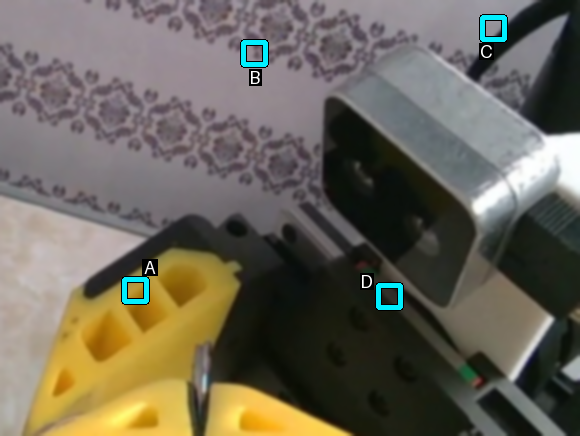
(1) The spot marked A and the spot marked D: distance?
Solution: approx. 0.064 m
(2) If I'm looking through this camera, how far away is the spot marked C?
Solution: approx. 0.680 m
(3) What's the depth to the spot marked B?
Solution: approx. 0.671 m
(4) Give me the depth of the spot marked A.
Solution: approx. 0.177 m
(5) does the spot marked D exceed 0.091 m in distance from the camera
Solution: yes
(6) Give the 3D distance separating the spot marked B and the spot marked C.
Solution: approx. 0.221 m
